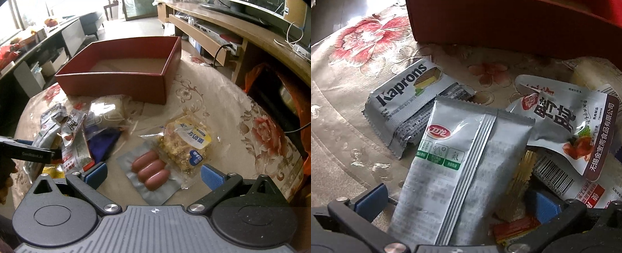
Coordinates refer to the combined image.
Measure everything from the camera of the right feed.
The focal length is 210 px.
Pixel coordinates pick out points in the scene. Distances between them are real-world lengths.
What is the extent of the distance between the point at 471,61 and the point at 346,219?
177 millimetres

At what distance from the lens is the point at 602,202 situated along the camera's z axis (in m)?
0.12

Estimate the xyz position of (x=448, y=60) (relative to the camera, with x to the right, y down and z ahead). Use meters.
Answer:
(-0.017, -0.065, 0.202)

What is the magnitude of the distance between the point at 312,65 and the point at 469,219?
244 millimetres

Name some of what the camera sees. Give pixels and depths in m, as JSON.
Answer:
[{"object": "red box", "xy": [529, 26], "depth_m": 0.185}, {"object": "grey Weilong packet", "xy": [455, 164], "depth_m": 0.125}]

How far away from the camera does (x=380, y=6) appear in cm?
77.1

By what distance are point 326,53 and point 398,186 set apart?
193 mm

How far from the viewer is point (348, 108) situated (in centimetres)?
17.2

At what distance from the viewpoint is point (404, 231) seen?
0.11 metres

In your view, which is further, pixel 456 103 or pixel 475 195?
pixel 456 103

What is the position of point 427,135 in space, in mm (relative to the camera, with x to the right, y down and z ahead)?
(-25, 6, 135)

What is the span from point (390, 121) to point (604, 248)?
0.494ft

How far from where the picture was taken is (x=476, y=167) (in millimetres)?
122

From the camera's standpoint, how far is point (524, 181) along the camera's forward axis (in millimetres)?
134

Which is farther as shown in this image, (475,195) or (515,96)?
(515,96)

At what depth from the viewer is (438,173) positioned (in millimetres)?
124

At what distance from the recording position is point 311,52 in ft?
0.69

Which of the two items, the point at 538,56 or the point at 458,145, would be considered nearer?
the point at 458,145
